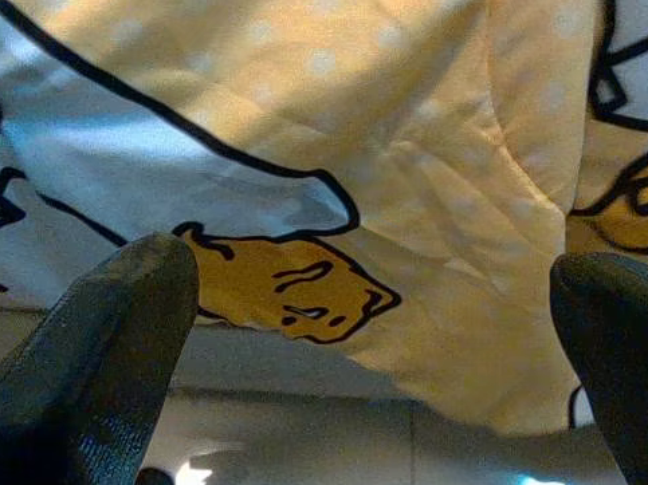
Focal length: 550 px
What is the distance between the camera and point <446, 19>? 0.200 m
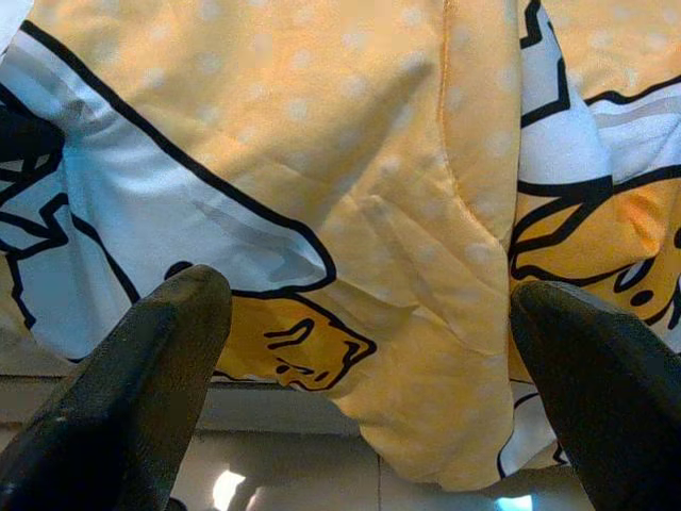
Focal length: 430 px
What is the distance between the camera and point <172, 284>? 0.088 m
